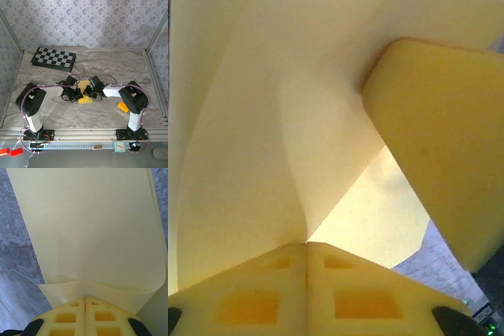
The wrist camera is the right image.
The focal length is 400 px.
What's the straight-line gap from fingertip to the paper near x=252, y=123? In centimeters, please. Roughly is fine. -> 4
